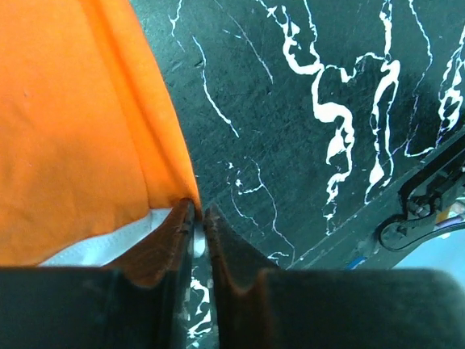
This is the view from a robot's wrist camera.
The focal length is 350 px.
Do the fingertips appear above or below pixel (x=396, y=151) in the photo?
Below.

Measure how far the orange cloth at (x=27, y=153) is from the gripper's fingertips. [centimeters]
Roughly 7 centimeters.

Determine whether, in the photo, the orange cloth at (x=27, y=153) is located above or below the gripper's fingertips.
Above.

